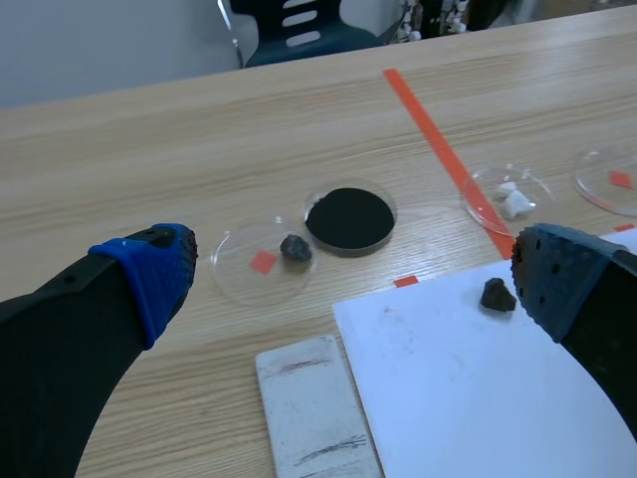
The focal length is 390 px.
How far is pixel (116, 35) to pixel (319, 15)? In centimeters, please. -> ~55.3 centimetres.
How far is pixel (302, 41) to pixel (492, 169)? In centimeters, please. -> ~95.6 centimetres.
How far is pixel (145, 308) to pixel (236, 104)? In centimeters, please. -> ~45.9 centimetres.
